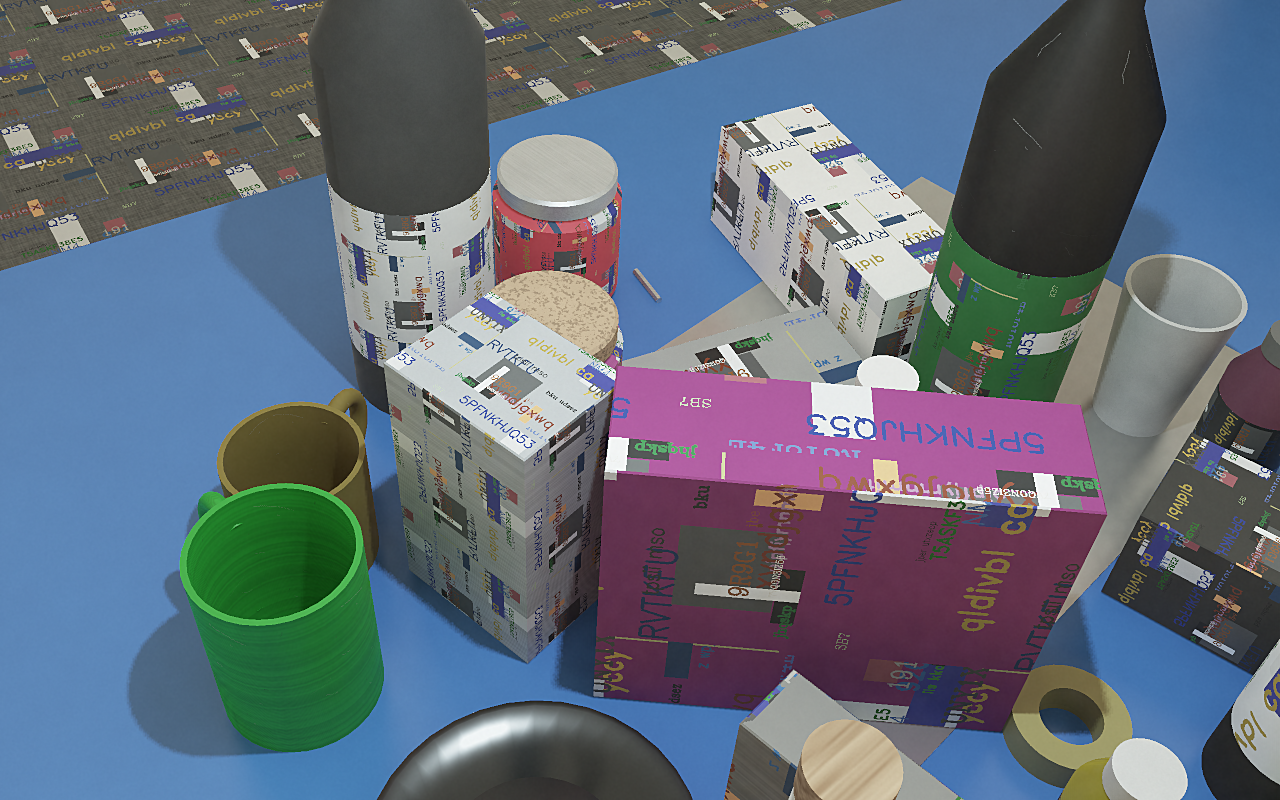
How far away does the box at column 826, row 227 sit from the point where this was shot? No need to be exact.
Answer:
Somewhere near 80 centimetres.
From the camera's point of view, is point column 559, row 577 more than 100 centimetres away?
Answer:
no
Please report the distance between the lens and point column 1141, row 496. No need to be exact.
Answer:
77 centimetres.
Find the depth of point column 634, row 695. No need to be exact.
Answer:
Estimated at 65 centimetres.
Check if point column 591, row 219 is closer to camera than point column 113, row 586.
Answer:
no
